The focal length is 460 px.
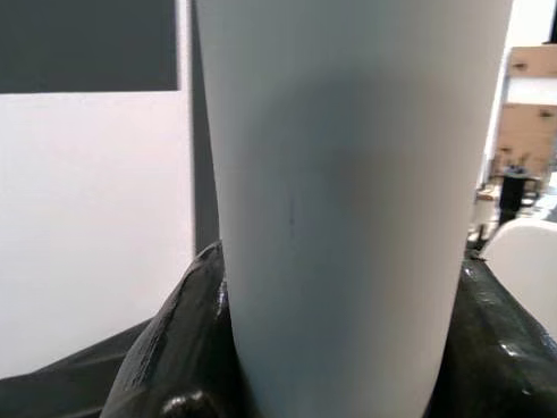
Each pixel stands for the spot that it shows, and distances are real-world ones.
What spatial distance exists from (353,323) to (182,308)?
25mm

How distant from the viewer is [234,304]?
0.206ft

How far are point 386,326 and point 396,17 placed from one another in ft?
0.12

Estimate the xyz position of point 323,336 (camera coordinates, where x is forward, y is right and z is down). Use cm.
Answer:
(5.6, 0.6, 1.6)

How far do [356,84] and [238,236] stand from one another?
0.02 metres

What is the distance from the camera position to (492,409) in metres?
0.06

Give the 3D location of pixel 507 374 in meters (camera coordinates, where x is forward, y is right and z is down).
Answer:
(0.056, 0.028, 0.020)

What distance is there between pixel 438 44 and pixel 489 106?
12mm

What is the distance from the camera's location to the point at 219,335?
0.06m

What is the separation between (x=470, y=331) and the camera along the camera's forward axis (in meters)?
0.06

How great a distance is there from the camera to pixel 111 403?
0.06 m

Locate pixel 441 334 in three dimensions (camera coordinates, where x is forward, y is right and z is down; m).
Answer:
(0.062, 0.022, 0.017)

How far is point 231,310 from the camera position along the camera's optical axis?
0.06m

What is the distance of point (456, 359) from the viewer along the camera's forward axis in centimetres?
6.2

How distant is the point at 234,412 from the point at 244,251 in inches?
0.88

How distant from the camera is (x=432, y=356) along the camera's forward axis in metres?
0.06

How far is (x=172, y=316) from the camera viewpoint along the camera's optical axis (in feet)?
0.21
